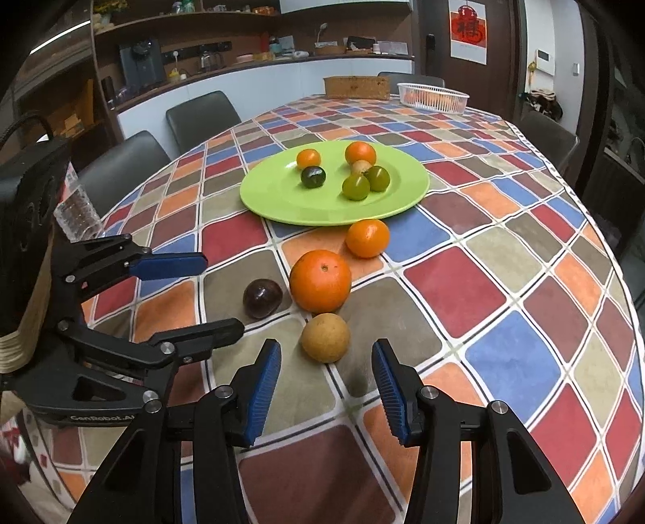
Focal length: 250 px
From the dark plum at x=263, y=298 to the wicker box at x=357, y=88 it is 95.5 centimeters.
Between the green plate and the white basket, the one that comes first in depth is the green plate.
In reality, the dark plum is 2.6 centimeters wide.
The span of the tan round fruit from edge to edge is 2.7 centimeters.
